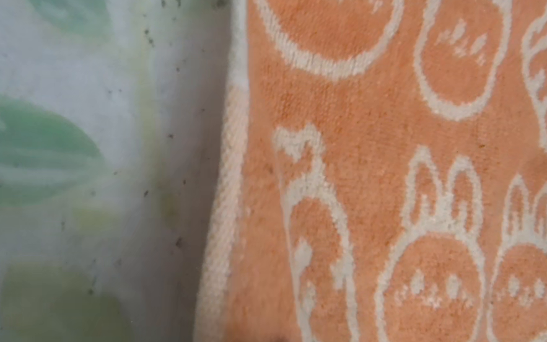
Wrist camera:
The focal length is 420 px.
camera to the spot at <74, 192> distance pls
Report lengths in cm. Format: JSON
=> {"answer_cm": 8.7}
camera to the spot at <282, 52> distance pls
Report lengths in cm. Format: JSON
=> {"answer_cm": 10.9}
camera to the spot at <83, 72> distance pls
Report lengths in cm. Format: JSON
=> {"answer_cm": 8.5}
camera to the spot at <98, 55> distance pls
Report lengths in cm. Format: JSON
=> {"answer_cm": 8.7}
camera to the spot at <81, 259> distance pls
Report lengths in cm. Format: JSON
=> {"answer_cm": 8.9}
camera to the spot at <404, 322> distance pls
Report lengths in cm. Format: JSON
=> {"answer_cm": 14.1}
